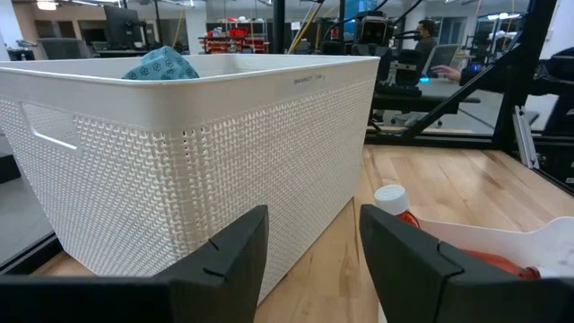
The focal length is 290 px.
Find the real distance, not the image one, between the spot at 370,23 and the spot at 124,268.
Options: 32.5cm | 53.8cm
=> 53.8cm
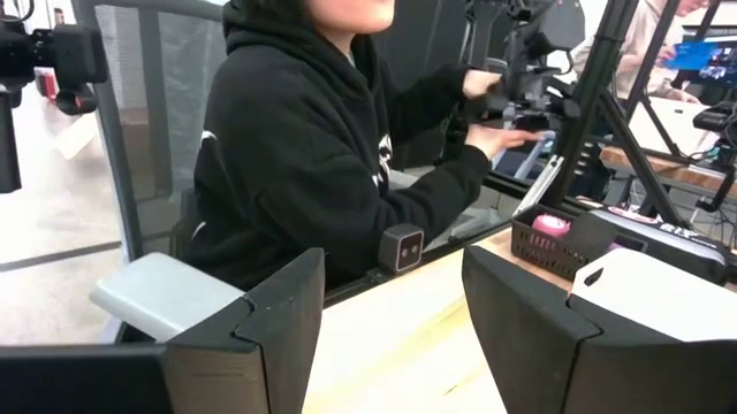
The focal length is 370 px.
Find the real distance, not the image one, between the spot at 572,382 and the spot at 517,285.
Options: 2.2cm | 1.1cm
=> 2.2cm
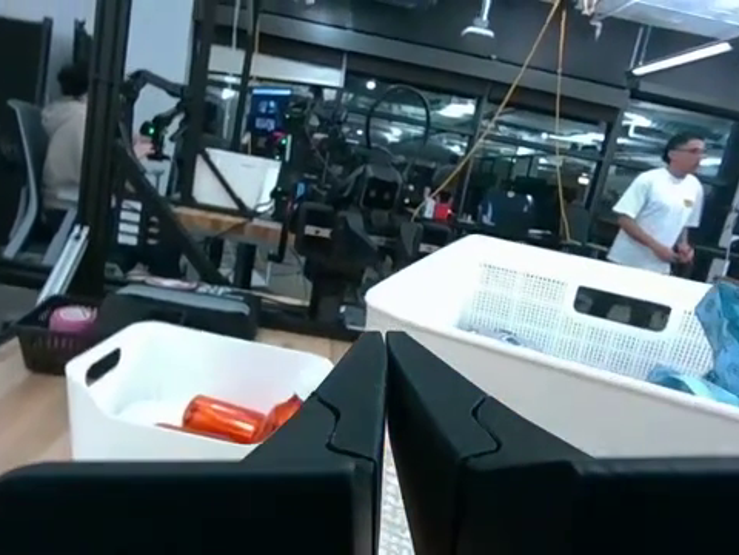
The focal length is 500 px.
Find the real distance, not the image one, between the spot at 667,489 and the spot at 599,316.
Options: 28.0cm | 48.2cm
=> 48.2cm
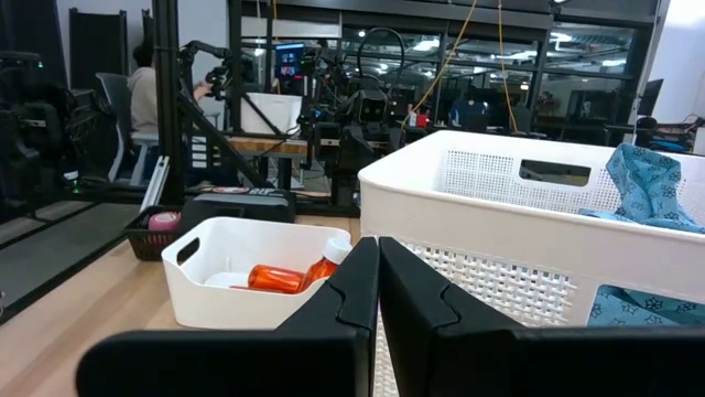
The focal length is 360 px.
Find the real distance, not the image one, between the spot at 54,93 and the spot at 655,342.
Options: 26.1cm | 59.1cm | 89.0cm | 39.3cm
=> 89.0cm
